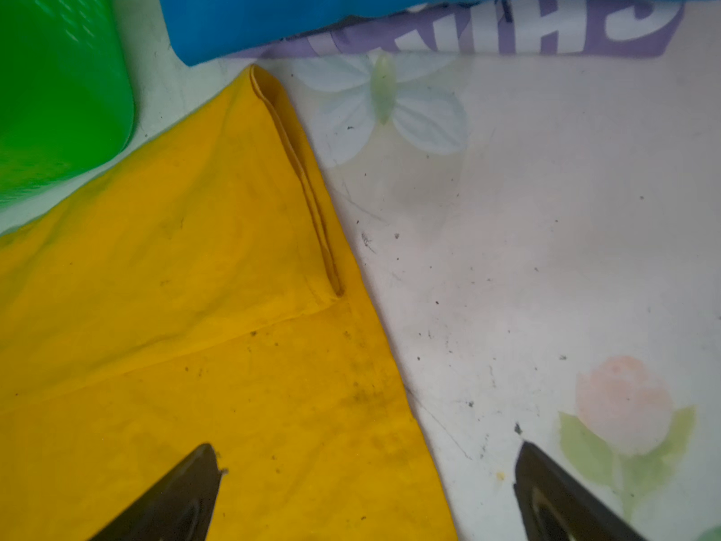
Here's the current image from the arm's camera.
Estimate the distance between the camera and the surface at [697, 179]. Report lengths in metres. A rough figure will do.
The surface at [697, 179] has a depth from the camera of 0.13 m.

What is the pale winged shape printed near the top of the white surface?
A butterfly or dragonfly design

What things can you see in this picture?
Yellow cloth, green plastic object, blue and purple items, patterned surface, gripper tips

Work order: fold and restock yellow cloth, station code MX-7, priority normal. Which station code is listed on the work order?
The work order lists station code MX-7.

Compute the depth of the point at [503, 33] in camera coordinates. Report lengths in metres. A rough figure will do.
Measured from the camera, the point at [503, 33] is 0.14 m away.

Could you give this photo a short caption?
A folded yellow cloth lies on a white, flower-patterned surface beneath a gripper.

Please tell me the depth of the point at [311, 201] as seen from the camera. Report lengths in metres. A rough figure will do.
From where the picture was taken, the point at [311, 201] is about 0.17 m away.

